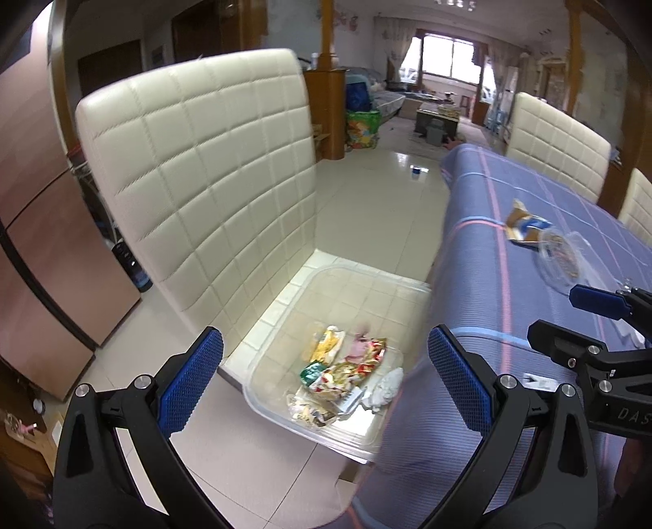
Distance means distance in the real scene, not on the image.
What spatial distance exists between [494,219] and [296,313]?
0.32 metres

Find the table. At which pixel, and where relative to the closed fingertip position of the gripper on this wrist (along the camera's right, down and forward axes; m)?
(480, 293), offset (0.139, -0.006, 0.062)

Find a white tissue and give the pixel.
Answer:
(386, 387)

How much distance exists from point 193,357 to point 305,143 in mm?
458

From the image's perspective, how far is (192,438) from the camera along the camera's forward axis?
2.192 ft

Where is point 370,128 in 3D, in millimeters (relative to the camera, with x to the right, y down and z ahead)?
(474, -1401, 2353)

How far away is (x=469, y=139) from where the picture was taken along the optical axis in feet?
10.38

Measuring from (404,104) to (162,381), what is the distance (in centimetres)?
494.4

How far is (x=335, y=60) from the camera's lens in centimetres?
169.8

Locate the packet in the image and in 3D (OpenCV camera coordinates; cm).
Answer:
(525, 228), at (24.5, -4.1, 23.4)

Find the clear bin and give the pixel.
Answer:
[367, 293]

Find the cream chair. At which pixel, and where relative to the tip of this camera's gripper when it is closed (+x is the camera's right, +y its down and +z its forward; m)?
[212,195], offset (-0.157, -0.127, 0.186)

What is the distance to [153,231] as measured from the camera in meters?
0.24

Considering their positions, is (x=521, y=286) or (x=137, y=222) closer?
(x=521, y=286)

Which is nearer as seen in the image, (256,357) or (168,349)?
(256,357)

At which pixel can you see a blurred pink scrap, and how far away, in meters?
(356, 348), 0.464 meters

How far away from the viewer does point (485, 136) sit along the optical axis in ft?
11.53

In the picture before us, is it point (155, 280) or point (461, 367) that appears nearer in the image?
point (461, 367)

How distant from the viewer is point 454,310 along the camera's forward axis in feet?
0.66

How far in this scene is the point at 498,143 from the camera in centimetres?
332.2

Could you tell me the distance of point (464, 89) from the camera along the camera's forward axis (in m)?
4.01

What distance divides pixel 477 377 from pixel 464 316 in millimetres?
132

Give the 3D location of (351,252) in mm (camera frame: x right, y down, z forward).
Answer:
(141, -47, 1362)
